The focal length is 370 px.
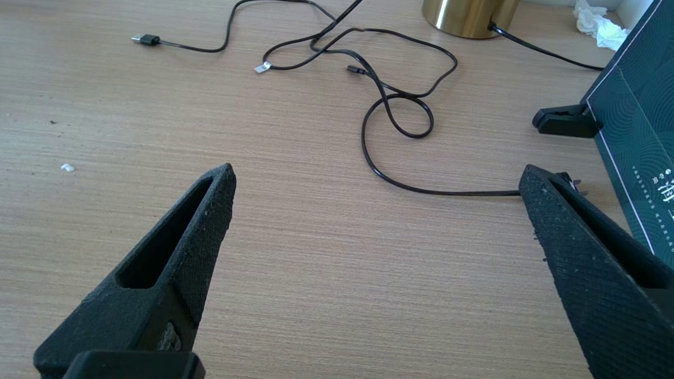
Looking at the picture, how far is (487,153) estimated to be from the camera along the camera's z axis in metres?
0.358

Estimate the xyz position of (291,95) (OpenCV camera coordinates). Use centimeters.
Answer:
(-4.8, -9.9, 39.4)

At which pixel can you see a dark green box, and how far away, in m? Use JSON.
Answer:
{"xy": [659, 152], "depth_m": 0.292}

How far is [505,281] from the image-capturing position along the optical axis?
28.2cm

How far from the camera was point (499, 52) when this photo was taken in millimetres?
453

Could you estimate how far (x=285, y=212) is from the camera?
0.310 meters

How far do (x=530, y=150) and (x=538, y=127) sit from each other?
1.19 inches

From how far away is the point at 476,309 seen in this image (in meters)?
0.268

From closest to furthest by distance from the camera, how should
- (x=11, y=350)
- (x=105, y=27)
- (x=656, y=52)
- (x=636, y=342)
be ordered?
(x=636, y=342) < (x=11, y=350) < (x=656, y=52) < (x=105, y=27)

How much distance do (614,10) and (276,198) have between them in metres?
0.561

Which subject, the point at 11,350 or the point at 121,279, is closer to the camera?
the point at 121,279

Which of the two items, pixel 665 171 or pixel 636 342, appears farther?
pixel 665 171

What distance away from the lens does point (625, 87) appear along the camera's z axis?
335 millimetres

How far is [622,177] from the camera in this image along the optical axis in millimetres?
332

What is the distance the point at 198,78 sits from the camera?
40.4cm

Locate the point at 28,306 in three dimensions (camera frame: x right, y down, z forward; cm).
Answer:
(-21.2, 8.0, 26.0)

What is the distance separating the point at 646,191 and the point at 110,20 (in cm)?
59.8

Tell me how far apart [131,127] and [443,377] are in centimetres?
34.4
